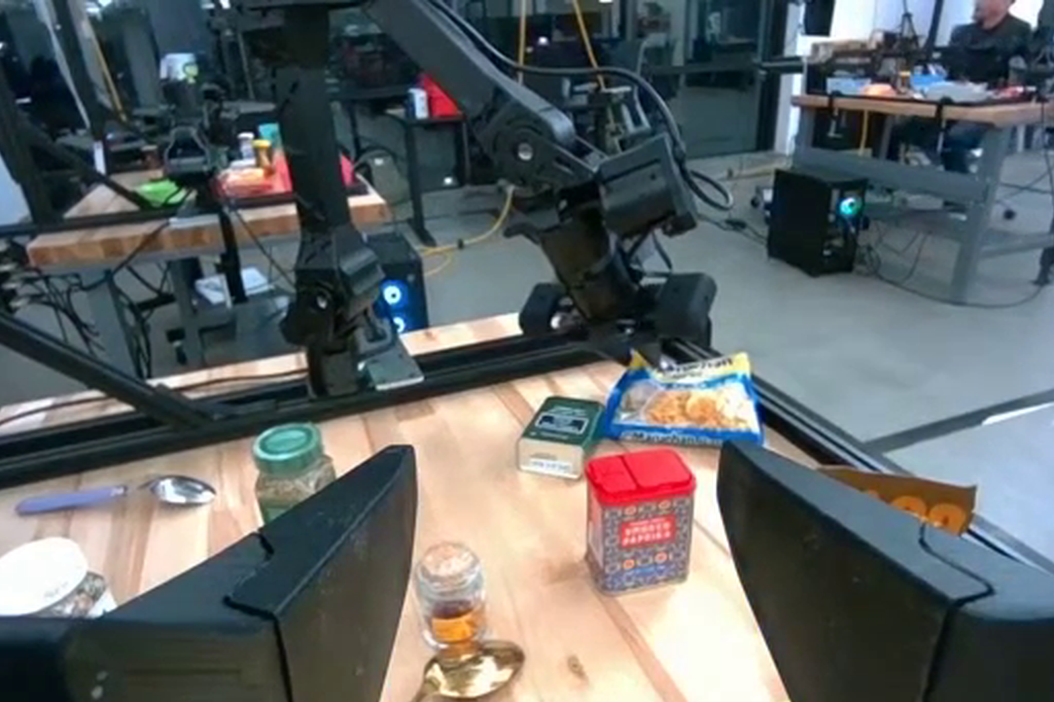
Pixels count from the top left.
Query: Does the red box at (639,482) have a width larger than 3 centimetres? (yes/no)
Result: yes
